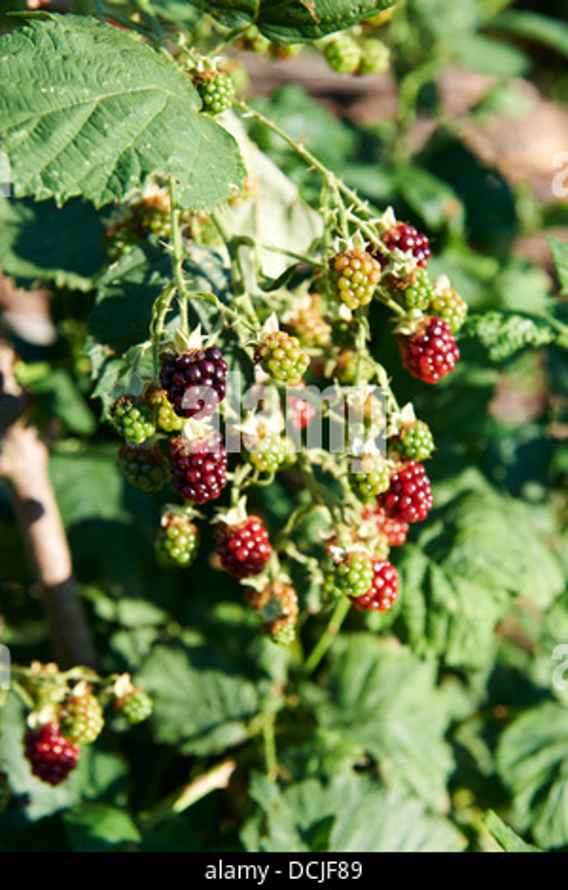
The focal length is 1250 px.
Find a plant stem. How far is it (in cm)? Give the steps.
Location: (178, 260)
Edge pixels: (171, 177), (184, 332)
Apparent span = sqrt((184 - 171)^2 + (332 - 177)^2) = 156 px
Actual span: about 4.2 cm
Depth = focal length * actual span / apparent span = 1250 * 4.2 / 156 = 33.7 cm
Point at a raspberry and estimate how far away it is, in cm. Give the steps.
Location: (194, 381)
Edge pixels: (190, 351), (201, 417)
Apparent span = sqrt((201 - 190)^2 + (417 - 351)^2) = 67 px
Actual span: about 1.7 cm
Depth = focal length * actual span / apparent span = 1250 * 1.7 / 67 = 31.7 cm
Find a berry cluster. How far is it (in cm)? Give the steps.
Location: (71, 716)
Edge pixels: (23, 750), (129, 676)
Apparent span = sqrt((129 - 23)^2 + (750 - 676)^2) = 129 px
Actual span: about 4.2 cm
Depth = focal length * actual span / apparent span = 1250 * 4.2 / 129 = 40.7 cm
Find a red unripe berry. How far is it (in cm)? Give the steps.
Location: (408, 495)
Edge pixels: (400, 517), (417, 464)
Apparent span = sqrt((417 - 400)^2 + (517 - 464)^2) = 56 px
Actual span: about 1.6 cm
Depth = focal length * actual span / apparent span = 1250 * 1.6 / 56 = 35.7 cm
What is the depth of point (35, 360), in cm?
53.1
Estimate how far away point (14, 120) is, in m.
0.329
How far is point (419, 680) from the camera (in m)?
0.517
